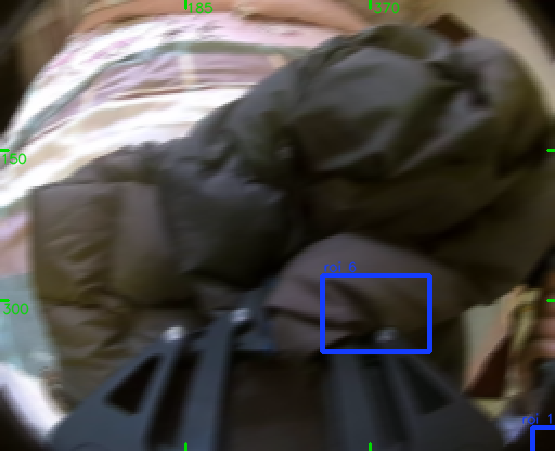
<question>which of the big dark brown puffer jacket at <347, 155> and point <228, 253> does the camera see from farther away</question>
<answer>Point <228, 253></answer>
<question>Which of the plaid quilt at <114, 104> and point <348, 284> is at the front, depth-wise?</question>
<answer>Point <348, 284></answer>
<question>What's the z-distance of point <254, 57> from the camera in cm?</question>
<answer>35.0 centimetres</answer>
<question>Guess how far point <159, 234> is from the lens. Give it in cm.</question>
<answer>14.9 centimetres</answer>
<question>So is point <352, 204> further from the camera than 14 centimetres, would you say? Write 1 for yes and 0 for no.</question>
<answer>0</answer>
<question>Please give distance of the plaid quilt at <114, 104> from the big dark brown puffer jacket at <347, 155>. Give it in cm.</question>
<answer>35.6 centimetres</answer>
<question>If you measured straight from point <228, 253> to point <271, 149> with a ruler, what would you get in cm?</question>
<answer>5.6 centimetres</answer>
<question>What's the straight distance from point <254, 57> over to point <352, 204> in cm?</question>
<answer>44.9 centimetres</answer>
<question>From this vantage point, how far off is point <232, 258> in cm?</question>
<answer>10.5 centimetres</answer>
